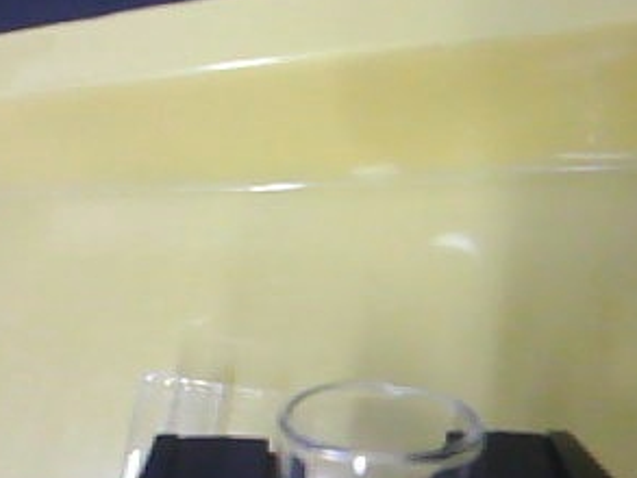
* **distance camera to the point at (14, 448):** 24.5 centimetres
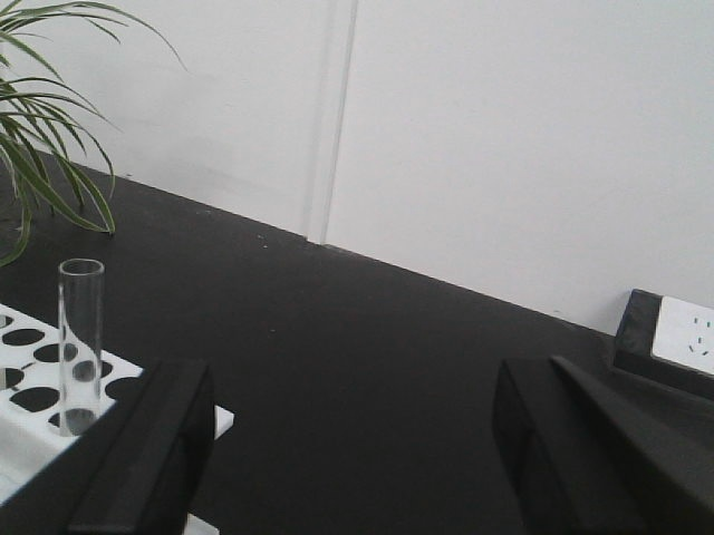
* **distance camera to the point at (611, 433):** 8.4 centimetres
